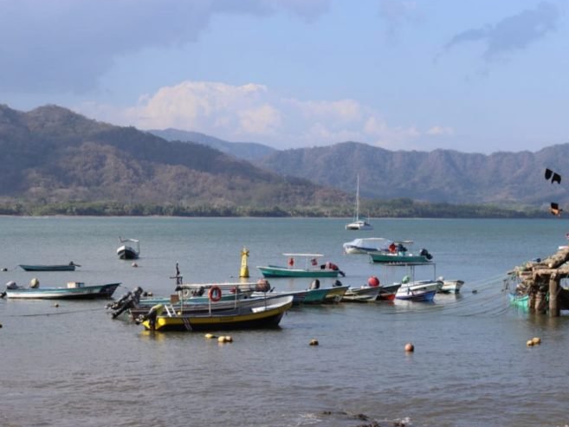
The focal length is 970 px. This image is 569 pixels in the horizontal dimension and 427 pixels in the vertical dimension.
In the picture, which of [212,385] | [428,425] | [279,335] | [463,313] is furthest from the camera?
[463,313]

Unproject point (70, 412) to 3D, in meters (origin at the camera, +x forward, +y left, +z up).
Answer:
(28.06, 6.15, -5.73)

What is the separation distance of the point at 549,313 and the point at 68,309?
2533 cm

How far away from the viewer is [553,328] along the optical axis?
145 ft

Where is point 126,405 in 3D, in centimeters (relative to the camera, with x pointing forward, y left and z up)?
(2894, 470, -571)

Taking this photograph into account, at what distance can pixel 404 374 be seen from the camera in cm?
3371

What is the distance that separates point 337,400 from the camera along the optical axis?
1164 inches

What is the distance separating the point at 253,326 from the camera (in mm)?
43714

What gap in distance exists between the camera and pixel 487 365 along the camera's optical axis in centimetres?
3569

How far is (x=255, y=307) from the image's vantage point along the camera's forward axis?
44398 millimetres

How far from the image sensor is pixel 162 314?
42582 millimetres

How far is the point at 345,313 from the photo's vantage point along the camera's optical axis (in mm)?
50652

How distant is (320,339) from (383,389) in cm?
1048

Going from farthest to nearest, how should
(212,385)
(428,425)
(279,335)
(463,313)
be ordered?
(463,313) → (279,335) → (212,385) → (428,425)

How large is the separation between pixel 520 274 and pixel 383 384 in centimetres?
1981

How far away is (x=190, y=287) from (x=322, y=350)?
9194mm

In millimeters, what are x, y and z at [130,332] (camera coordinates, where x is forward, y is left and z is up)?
(43407, 6865, -5284)

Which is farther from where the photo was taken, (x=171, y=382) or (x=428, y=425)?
(x=171, y=382)

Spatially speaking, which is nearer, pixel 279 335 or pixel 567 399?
pixel 567 399

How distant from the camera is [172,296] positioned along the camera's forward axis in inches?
1749

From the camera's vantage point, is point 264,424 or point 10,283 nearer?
point 264,424

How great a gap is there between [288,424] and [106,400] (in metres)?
6.29

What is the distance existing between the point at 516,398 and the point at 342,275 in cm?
4525
